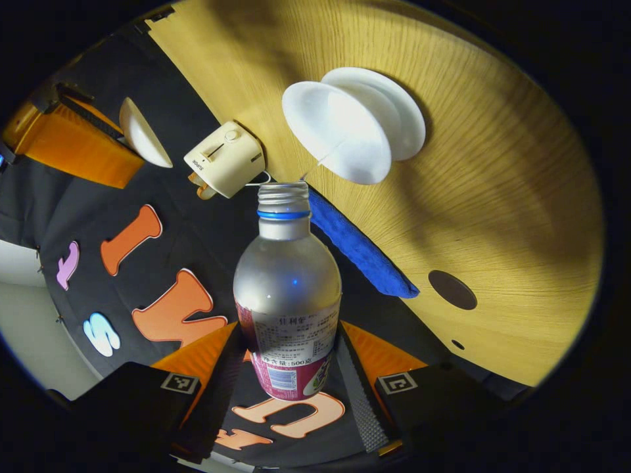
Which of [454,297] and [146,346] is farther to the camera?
[146,346]

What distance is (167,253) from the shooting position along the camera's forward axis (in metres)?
0.500

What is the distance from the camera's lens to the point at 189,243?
0.514 metres

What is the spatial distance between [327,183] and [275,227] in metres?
0.251

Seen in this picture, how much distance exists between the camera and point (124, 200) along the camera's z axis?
41.3cm

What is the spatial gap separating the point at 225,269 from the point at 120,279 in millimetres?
416

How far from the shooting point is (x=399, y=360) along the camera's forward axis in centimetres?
8.1

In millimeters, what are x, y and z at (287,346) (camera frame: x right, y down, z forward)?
(-12, 64, 93)

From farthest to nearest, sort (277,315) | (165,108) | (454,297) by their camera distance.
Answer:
(165,108)
(454,297)
(277,315)

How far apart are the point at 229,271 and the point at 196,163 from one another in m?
0.310

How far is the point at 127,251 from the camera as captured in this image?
0.449m

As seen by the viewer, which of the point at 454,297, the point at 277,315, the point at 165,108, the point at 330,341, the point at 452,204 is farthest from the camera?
the point at 165,108

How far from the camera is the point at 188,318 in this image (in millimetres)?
437

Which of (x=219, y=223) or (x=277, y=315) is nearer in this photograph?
(x=277, y=315)

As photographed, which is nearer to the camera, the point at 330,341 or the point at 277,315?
the point at 277,315

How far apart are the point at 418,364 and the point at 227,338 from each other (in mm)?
105

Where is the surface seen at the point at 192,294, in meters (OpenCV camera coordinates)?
(-0.315, 0.174, 0.460)

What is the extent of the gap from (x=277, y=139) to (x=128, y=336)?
30.95 inches

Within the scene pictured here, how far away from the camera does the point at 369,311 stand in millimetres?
482

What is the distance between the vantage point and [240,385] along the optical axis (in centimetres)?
39.5

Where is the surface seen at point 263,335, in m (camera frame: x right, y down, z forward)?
(-0.025, 0.057, 0.093)

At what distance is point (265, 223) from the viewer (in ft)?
0.310
